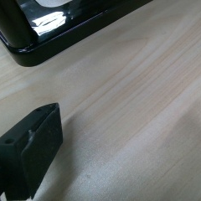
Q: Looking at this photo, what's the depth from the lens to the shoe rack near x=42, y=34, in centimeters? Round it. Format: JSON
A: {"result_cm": 13}
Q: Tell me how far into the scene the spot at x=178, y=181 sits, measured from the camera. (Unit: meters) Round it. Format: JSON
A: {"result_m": 0.09}
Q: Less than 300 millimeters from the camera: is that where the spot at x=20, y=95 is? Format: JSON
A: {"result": true}
